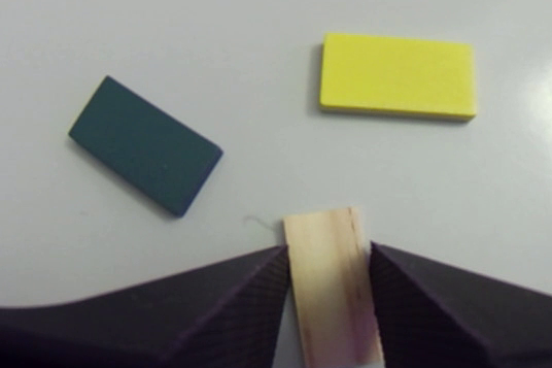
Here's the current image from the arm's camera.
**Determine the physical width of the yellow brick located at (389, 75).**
21 millimetres

